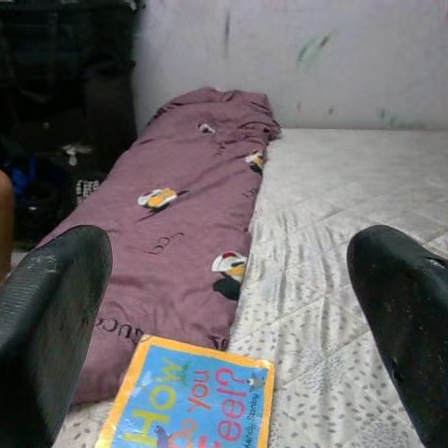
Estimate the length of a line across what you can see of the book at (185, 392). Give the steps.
Real size ≈ 18.3 cm
Opposite edges: (119, 392), (272, 392)
Size in the image = 272 - 119 = 153 px
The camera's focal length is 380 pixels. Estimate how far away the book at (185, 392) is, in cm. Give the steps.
Distance from the camera = focal length * real size / size in the image = 380 * 18.3 / 153 = 45.5 cm
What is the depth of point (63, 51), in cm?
110.0
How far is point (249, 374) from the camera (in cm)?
47.1
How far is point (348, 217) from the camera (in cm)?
83.6
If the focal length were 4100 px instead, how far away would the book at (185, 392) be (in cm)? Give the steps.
Distance from the camera = focal length * real size / size in the image = 4100 * 18.3 / 153 = 490.4 cm
